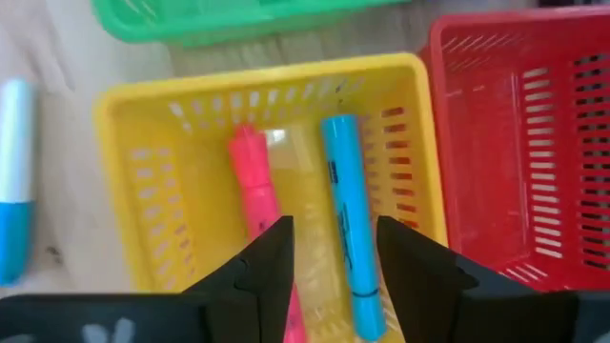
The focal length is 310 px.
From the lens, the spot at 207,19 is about 9.7 cm away.
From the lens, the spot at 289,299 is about 9.2 cm away.
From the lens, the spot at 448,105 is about 18.2 cm away.
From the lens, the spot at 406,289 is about 8.2 cm away.
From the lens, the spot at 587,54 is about 15.9 cm away.
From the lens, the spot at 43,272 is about 14.0 cm away.
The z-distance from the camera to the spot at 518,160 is 19.7 cm.
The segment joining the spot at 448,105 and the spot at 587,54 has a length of 6.9 cm.
